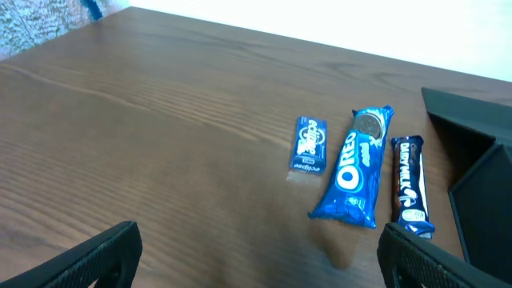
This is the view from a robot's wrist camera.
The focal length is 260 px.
Is the small packet at pixel 308,144 beyond where the jaws end up after a 40 cm advance along their pointing direction?
A) Yes
B) No
Answer: B
Let me know if the chocolate bar at pixel 410,186 or the Oreo pack at pixel 357,166 is nearer to the fingertips.
A) the Oreo pack
B) the chocolate bar
Answer: A
The small packet at pixel 308,144 left of the gripper?
A) Yes
B) No
Answer: B
